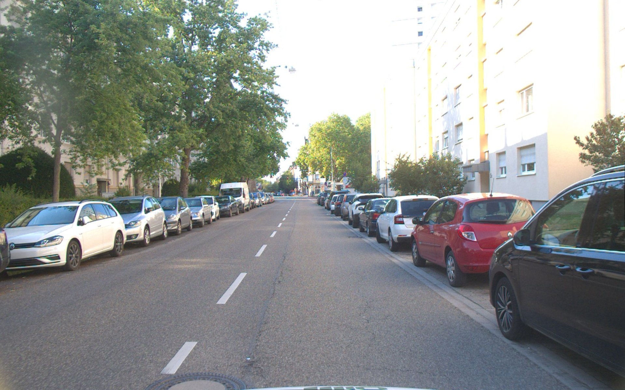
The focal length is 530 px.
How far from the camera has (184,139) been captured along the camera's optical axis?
36.1 meters

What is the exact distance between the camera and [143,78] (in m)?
21.2

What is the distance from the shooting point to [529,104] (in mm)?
26018

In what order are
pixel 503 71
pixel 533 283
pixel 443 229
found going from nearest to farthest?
1. pixel 533 283
2. pixel 443 229
3. pixel 503 71

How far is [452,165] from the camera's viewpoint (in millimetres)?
37297

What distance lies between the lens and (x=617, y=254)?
152 inches

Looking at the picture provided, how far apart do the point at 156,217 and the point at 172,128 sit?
2402 centimetres

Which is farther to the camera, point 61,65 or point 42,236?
point 61,65

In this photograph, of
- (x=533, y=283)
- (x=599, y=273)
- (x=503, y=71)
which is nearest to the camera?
(x=599, y=273)

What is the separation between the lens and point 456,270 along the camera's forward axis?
29.3 feet

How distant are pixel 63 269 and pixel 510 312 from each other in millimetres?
8744

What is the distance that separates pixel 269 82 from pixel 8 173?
26.2 metres

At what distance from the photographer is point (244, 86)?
164 feet

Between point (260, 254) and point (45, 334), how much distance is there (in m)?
8.34

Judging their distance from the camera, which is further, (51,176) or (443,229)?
(51,176)

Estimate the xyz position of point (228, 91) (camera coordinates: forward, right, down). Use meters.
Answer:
(52.94, -9.01, -9.63)

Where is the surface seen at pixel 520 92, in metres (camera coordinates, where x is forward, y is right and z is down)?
(26.81, 10.33, -4.86)

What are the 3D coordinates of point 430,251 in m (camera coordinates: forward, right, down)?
(10.44, 2.24, 1.14)

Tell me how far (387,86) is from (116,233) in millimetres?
55070

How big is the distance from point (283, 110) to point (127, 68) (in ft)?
82.2

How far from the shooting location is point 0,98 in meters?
19.2

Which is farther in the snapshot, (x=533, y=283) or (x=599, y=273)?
(x=533, y=283)

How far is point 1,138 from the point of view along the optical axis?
19.4 metres
